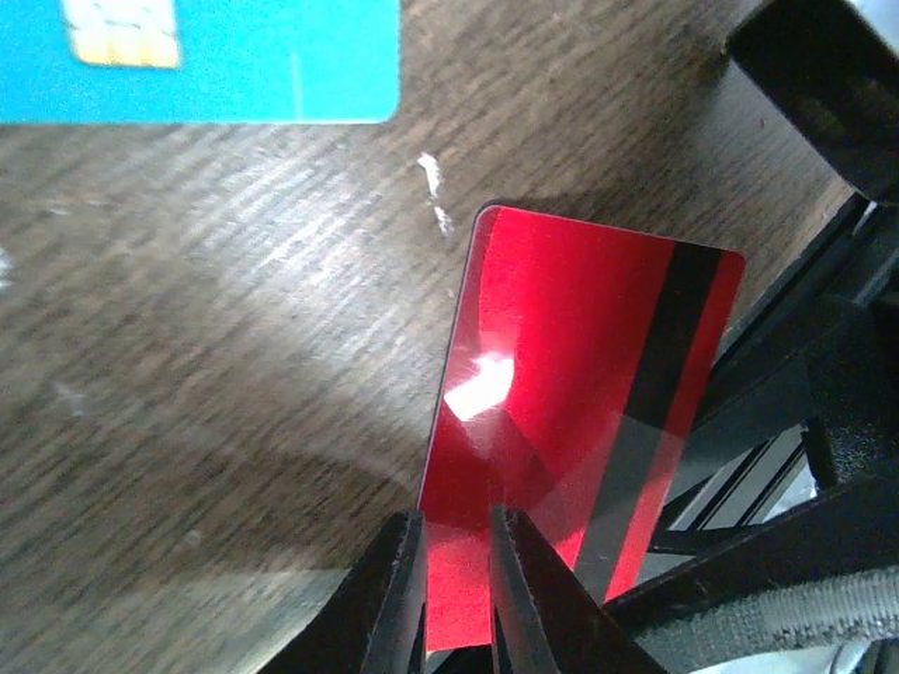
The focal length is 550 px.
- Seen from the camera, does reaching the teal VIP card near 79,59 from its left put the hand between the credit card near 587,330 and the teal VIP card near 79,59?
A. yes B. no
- B
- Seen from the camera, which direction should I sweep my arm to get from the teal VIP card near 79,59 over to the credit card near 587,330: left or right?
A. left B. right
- B
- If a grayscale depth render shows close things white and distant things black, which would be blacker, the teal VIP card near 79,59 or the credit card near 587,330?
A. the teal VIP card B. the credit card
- B
